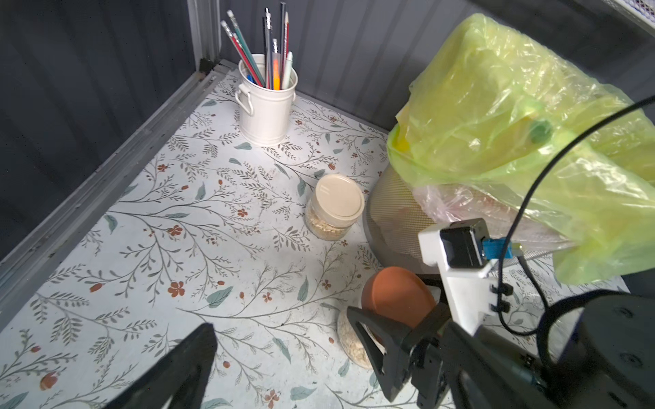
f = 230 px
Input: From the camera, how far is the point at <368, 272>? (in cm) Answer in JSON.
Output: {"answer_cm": 37.7}
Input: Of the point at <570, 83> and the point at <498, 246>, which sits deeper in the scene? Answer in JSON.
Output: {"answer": "point at <570, 83>"}
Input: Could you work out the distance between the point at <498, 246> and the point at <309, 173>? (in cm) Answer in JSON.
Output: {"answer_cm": 32.9}
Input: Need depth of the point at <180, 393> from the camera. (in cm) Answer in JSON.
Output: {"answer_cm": 7.8}
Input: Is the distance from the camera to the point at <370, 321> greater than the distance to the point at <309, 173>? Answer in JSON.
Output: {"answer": false}
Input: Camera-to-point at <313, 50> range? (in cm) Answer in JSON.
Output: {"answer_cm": 52.7}
